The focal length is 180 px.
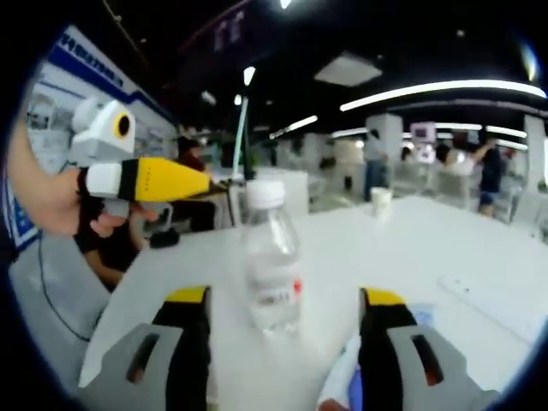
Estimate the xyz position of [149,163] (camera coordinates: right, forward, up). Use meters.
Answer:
(-0.078, 0.083, 0.027)

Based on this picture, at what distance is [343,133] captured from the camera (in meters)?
4.87

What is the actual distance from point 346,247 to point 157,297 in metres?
0.39

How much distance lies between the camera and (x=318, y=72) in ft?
8.08

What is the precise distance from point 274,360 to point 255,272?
0.11 metres

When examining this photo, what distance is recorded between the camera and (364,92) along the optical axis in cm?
342.2

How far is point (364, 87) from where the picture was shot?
3163 millimetres

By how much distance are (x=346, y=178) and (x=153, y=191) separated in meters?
4.91

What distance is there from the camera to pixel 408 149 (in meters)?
2.07

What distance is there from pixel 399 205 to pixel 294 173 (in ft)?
4.80

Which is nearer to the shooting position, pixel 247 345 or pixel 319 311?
pixel 247 345

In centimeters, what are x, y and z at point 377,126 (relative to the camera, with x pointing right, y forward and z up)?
(295.4, 467.9, 258.7)

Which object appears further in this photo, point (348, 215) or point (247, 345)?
point (348, 215)

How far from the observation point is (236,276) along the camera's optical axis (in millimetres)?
304

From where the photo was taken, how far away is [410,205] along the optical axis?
62.2 centimetres

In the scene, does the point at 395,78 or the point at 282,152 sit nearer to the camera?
the point at 395,78

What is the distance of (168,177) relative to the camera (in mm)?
90

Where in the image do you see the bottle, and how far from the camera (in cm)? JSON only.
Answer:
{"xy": [271, 257], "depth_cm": 14.8}
